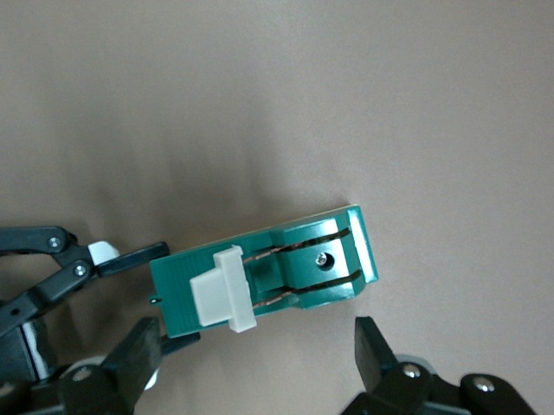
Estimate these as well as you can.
Measured from the camera, the switch at 286,269 is 0.169 m away.
Measured from the camera, the point at 420,257 is 0.210 m away.
Measured from the camera, the point at 109,332 is 0.206 m away.
Measured from the camera, the point at 55,141 is 0.205 m away.
Measured from the camera, the point at 41,57 is 0.205 m away.
Measured from the camera, the point at 497,140 is 0.211 m away.
